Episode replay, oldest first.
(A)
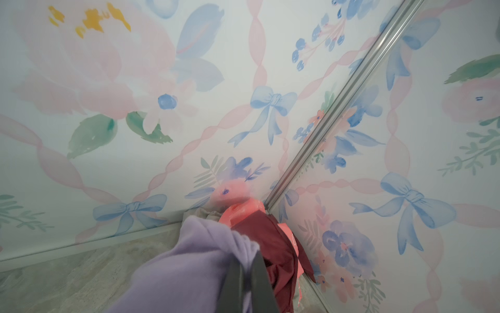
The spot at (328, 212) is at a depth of fifty-nine centimetres.
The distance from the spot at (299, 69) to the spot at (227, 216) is forty-two centimetres.
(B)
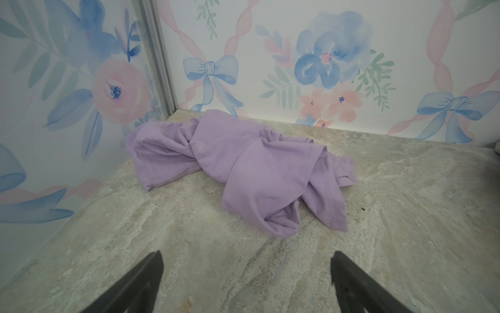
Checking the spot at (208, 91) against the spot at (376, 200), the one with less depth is the spot at (376, 200).
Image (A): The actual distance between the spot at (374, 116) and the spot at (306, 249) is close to forty-seven centimetres.
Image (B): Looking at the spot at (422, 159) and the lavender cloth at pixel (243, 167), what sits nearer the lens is the lavender cloth at pixel (243, 167).
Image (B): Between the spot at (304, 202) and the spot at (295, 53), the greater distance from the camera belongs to the spot at (295, 53).
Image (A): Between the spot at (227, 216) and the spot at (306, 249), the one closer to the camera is the spot at (227, 216).
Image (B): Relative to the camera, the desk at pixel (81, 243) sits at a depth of twenty-two centimetres.
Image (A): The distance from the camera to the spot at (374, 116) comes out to forty-nine centimetres.
